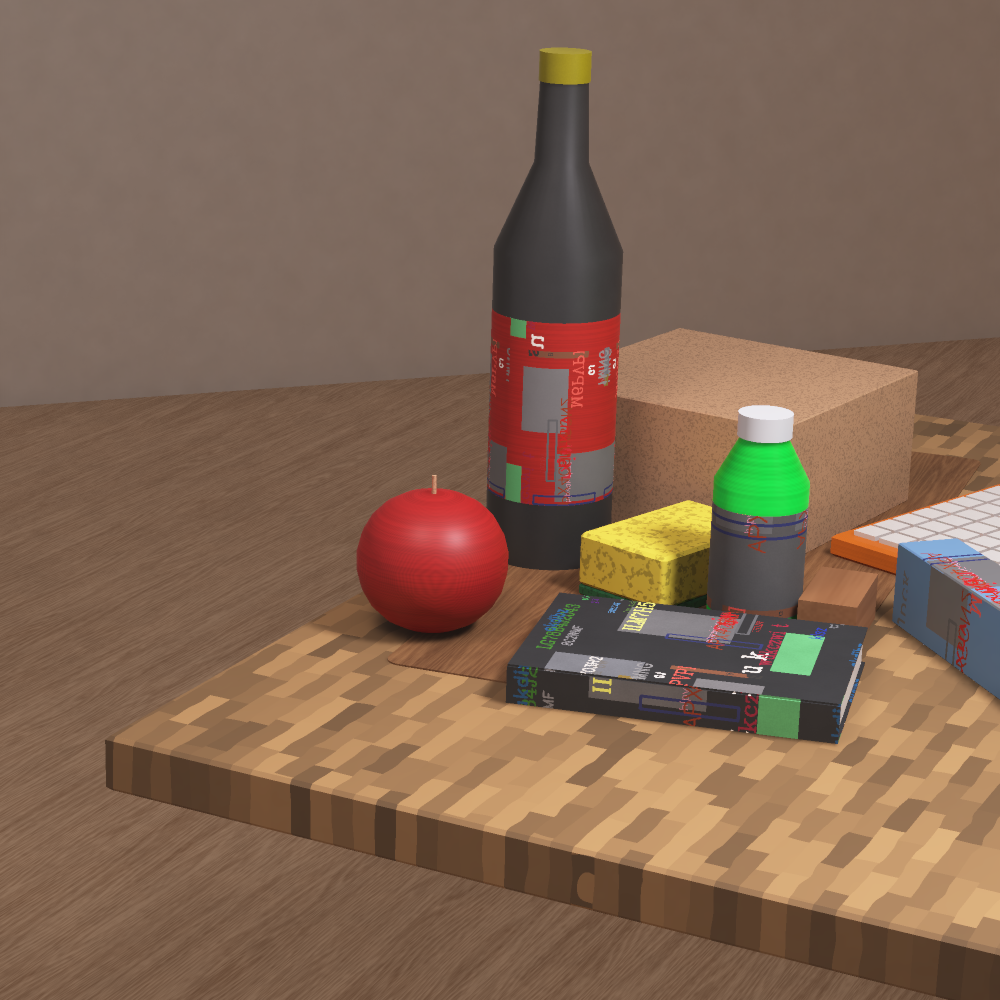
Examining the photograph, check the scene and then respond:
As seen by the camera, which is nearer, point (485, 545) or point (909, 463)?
point (485, 545)

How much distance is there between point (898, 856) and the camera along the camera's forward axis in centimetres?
111.5

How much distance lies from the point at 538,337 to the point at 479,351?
11.957ft

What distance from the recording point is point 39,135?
15.138 feet

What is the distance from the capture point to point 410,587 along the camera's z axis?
1.330 metres

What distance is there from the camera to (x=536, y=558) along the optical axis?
1.475 meters

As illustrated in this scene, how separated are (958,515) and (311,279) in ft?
11.280

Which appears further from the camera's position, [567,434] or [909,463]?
[909,463]

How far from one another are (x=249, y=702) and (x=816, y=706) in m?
0.286

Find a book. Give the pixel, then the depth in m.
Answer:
[690, 667], 1.271 m

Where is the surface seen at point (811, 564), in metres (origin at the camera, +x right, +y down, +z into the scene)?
(0.188, 0.039, 1.501)

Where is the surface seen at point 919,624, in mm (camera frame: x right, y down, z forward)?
(232, 69, 1378)

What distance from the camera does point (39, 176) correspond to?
15.210ft

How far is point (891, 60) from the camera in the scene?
5233 millimetres

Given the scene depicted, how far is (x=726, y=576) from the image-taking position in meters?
1.358

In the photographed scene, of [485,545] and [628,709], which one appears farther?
[485,545]

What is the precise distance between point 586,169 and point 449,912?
149.5cm

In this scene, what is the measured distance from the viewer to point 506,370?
145.3 cm

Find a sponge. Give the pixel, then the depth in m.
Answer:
(650,557), 1.393 m
